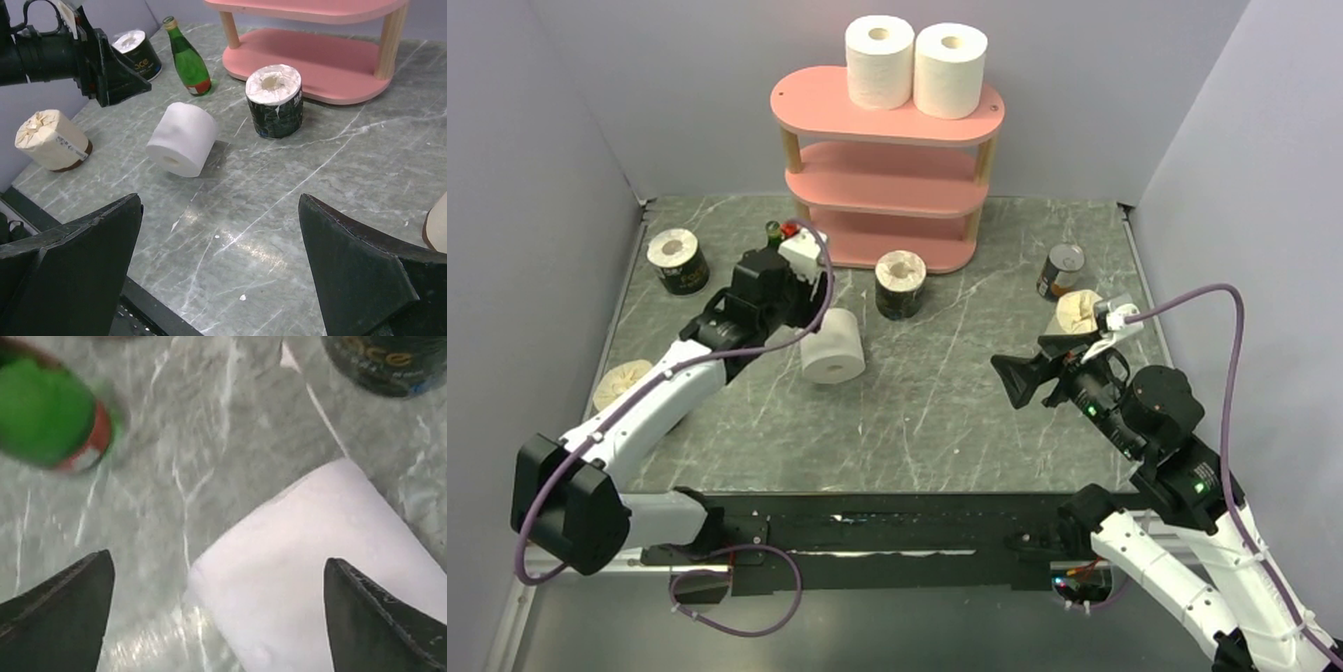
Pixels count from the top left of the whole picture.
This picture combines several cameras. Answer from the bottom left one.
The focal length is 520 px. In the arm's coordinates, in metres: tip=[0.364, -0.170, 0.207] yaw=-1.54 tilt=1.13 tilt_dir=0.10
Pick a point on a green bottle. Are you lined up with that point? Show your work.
Green bottle: pixel (14, 383)
Where the gripper would land if it went straight down: (252, 590)
Gap right in the image: about -0.127 m
Gap up in the image: about 0.108 m
Image right, in the arm's axes = (cos(yaw), sin(yaw)) = (cos(-1.54), sin(-1.54)) = (0.031, -1.000)
Image up, in the arm's axes = (-sin(yaw), cos(yaw)) = (1.000, 0.031)
Move = gap right * image right + gap up * image up = -0.127 * (0.031, -1.000) + 0.108 * (1.000, 0.031) = (0.104, 0.130) m
Target = tip + move = (0.364, -0.170) + (0.104, 0.130) = (0.468, -0.040) m
Length of the move = sqrt(0.104^2 + 0.130^2) = 0.166 m
Lined up (within 0.02 m)? 0.166 >= 0.02, so no
